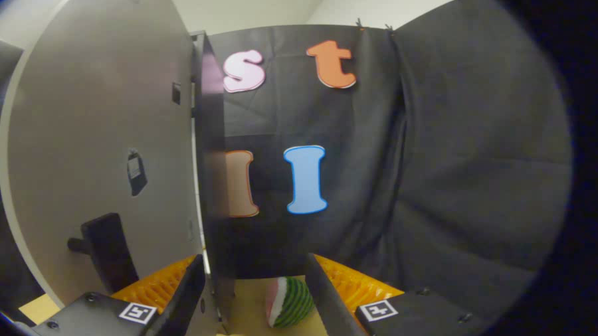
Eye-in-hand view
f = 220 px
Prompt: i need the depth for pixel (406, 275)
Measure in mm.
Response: 721 mm

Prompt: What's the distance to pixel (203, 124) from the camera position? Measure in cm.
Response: 39.4 cm

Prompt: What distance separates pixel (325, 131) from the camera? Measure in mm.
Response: 820 mm

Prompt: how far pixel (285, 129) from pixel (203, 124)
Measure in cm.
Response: 45.8 cm

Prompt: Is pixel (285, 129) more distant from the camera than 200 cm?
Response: no

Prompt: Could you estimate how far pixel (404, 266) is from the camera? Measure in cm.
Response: 74.0 cm

